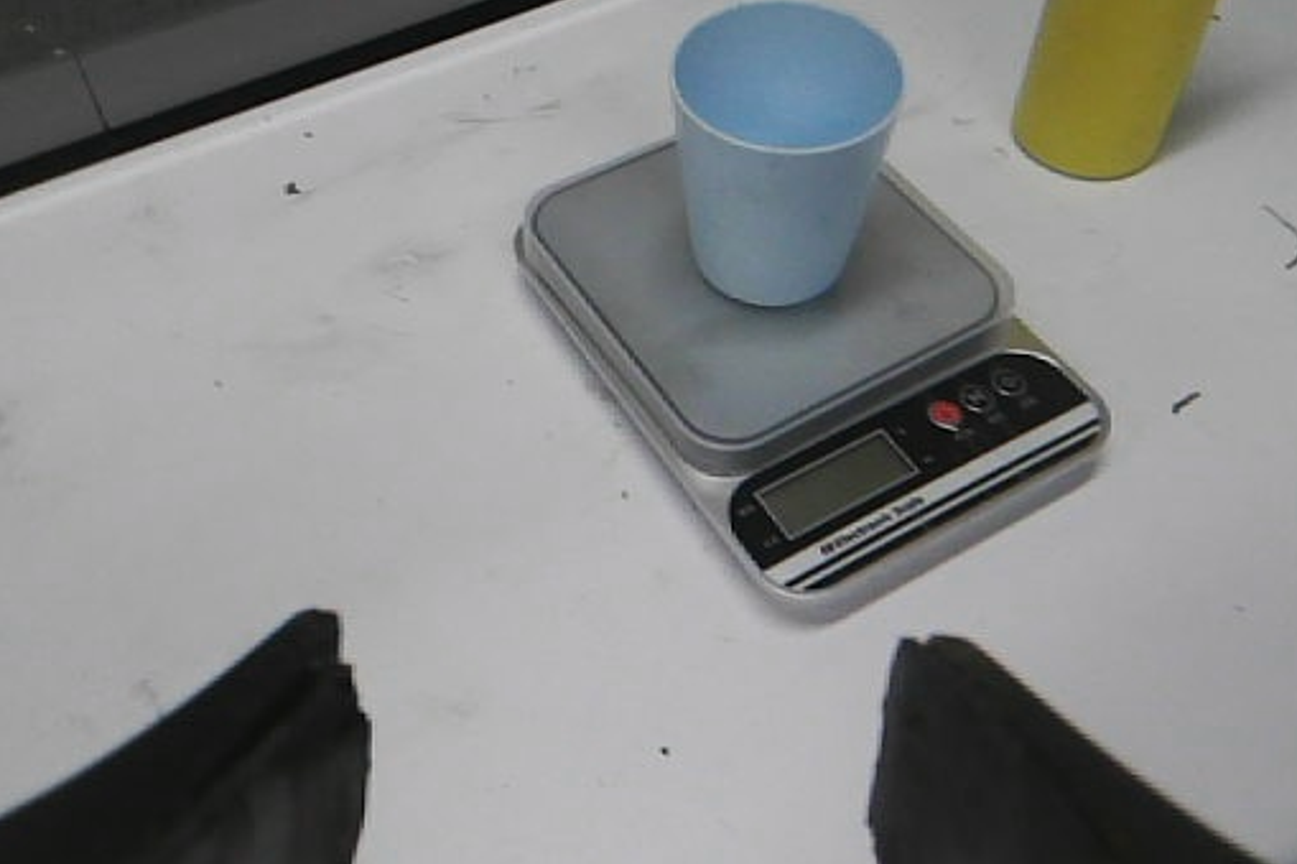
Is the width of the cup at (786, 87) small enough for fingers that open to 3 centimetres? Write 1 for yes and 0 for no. 0
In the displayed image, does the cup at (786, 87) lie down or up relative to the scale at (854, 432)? Up.
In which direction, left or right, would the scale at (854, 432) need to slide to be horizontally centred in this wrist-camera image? Left.
